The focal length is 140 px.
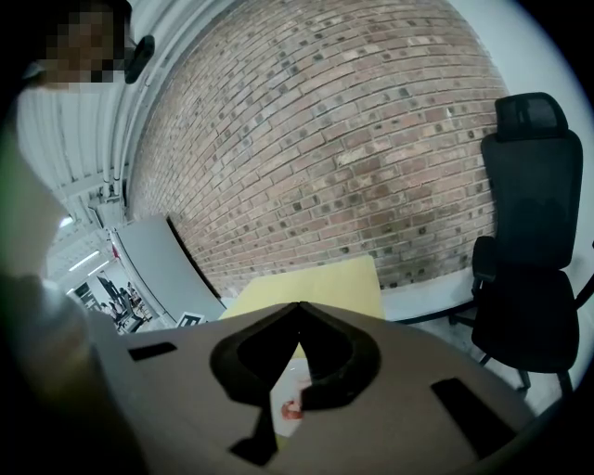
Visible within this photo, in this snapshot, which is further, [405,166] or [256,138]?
[256,138]

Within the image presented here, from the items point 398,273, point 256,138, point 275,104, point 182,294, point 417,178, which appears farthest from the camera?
point 182,294

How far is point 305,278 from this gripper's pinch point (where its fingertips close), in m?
0.435

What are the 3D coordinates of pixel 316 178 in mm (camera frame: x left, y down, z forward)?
(-82, -238, 593)

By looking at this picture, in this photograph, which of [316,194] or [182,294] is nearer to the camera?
[316,194]

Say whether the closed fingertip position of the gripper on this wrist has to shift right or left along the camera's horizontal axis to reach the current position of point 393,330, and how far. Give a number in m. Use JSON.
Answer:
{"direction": "right", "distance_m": 0.058}

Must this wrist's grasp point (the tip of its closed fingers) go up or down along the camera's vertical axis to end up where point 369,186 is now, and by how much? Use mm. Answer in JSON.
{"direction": "up", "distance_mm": 244}

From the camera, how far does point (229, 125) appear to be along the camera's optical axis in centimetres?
59.5

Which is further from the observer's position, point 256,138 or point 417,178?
point 256,138

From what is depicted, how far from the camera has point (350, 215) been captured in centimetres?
61.4

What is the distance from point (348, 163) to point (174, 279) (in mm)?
1646

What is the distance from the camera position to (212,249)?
3.546ft

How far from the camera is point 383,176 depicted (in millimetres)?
499

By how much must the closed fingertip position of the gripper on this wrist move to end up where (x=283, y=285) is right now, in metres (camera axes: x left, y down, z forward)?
(0.054, 0.162, 0.439)

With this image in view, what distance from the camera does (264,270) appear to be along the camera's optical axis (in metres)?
0.960

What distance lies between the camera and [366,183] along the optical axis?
0.534 meters

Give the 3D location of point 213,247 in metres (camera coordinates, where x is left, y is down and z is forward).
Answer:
(0.703, 0.124, 1.058)

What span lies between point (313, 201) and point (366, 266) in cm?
37.0

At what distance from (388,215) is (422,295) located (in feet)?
1.786

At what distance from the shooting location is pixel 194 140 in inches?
27.35

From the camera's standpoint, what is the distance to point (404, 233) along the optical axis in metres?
0.559

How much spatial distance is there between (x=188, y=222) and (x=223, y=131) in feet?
2.763

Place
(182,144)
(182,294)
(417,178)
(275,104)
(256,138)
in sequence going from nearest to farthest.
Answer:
(417,178), (275,104), (256,138), (182,144), (182,294)

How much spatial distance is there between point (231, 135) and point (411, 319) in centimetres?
152.9

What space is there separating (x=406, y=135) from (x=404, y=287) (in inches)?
29.75

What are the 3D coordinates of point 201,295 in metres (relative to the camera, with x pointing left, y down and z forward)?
(1.017, 0.666, 1.230)

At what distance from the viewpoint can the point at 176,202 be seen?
1.010 meters
